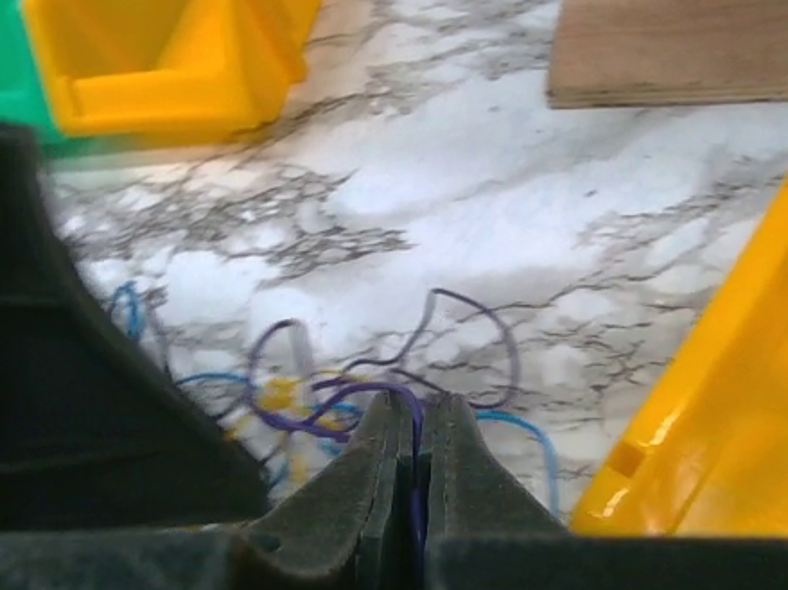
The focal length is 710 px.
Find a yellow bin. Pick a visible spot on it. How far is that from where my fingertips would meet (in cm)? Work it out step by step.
Where the fingertips would meet: pixel (424, 412), depth ~ 14.9 cm
Yellow bin: pixel (171, 15), depth ~ 43.1 cm
Forward = object depth - fingertip depth = 43.1 - 14.9 = 28.2 cm
Right of the fingertips ~ -16.8 cm
Down from the fingertips ~ -20.7 cm
Total distance = sqrt(forward**2 + right**2 + down**2) = sqrt(28.2**2 + (-16.8)**2 + (-20.7)**2) = 38.8 cm
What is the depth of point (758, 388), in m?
0.234
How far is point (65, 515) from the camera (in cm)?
17.3
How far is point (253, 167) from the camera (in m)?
0.361
